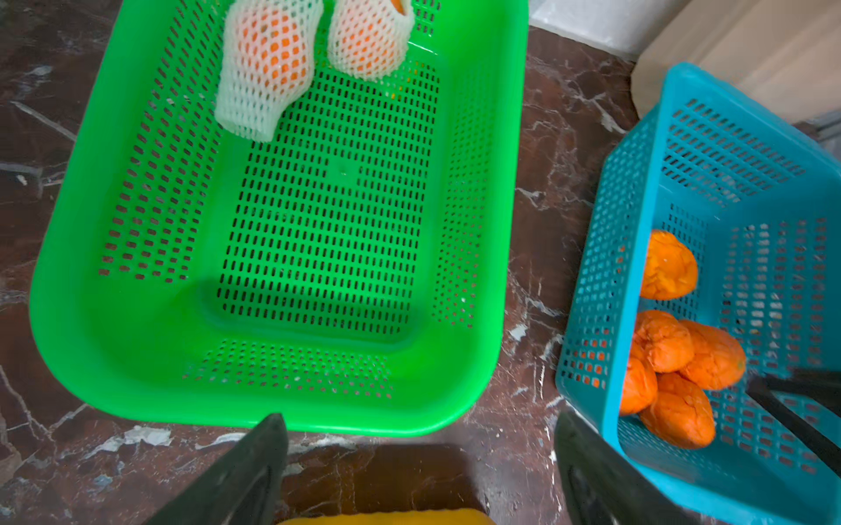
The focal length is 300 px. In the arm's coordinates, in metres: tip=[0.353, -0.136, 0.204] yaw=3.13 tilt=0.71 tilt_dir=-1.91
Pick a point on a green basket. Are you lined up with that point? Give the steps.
Green basket: at (68, 272)
Spot straight below the gripper: (369, 365)
Offset right in the image: about -0.163 m
Offset up in the image: about 0.056 m
Image right, in the arm's axes = (cos(yaw), sin(yaw)) = (cos(3.13), sin(3.13)) = (-1.000, 0.012)
Image up, in the arm's axes = (-sin(yaw), cos(yaw)) = (-0.012, -1.000)
Move = offset right * image right + offset up * image up = -0.163 * (-1.000, 0.012) + 0.056 * (-0.012, -1.000) = (0.162, -0.058) m
Goal = tip + move = (0.353, -0.136) + (0.162, -0.058) = (0.515, -0.194) m
Distance to move = sqrt(0.162^2 + (-0.058)^2) = 0.172 m
Lined up (within 0.02 m)? 0.172 >= 0.02, so no
